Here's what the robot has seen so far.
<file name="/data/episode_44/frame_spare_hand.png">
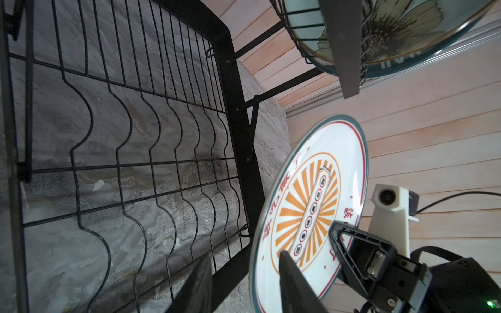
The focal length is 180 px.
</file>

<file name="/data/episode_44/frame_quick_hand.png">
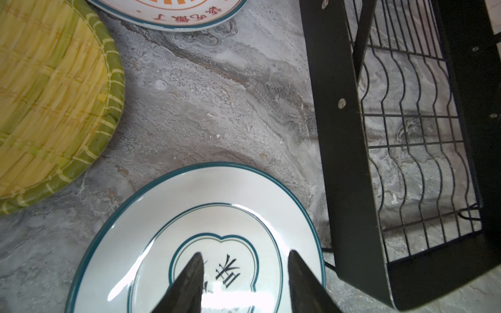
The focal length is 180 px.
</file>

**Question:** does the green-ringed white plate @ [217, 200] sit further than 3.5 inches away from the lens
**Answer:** Yes.

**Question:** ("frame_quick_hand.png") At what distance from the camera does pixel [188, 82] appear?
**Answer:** Approx. 7.0 inches.

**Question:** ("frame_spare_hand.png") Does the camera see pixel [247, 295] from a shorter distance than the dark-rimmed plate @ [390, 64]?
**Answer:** No.

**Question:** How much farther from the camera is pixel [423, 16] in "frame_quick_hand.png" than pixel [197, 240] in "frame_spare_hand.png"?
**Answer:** 1.9 inches.

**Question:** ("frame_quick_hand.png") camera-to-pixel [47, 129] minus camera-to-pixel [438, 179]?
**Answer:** Approx. -5.7 inches.

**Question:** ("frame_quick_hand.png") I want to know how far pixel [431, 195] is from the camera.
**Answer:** Approx. 10.4 inches.

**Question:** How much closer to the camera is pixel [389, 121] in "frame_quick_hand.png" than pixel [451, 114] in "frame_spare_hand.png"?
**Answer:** 10.7 inches.

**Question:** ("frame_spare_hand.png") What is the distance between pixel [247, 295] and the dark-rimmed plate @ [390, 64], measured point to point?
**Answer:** Approx. 16.0 inches.

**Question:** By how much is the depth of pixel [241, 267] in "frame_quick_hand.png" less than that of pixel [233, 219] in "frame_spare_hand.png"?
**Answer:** 7.2 inches.

